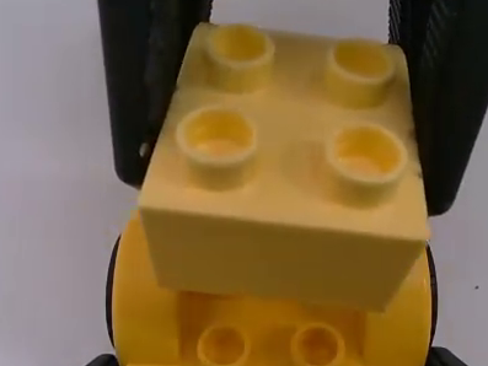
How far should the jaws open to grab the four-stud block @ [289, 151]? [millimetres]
About 31 millimetres across.
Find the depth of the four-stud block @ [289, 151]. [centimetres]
Its depth is about 5.7 centimetres.
